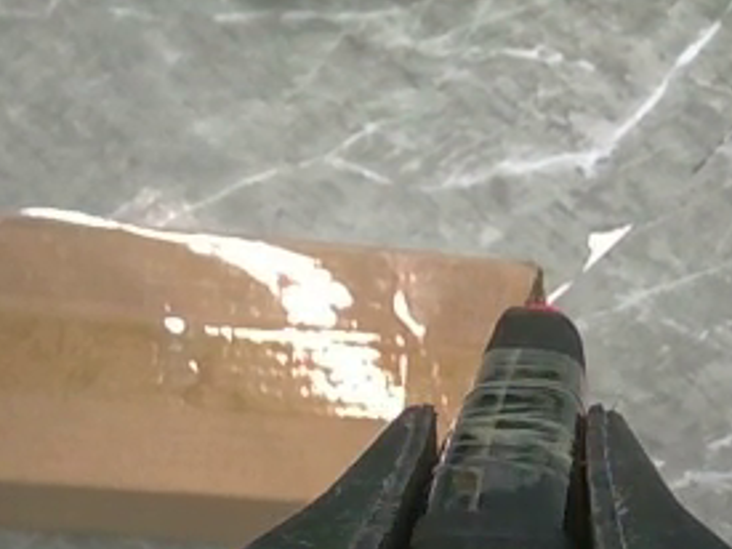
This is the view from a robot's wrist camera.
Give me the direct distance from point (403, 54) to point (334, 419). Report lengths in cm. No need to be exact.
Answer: Close to 27cm.
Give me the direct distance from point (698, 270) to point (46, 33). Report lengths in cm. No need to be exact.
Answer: Close to 30cm.
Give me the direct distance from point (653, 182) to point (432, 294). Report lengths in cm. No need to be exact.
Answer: Close to 24cm.
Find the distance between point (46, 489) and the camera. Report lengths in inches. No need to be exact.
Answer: About 9in.
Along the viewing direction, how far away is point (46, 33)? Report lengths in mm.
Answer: I'd say 484mm.
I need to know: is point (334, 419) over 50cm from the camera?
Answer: no
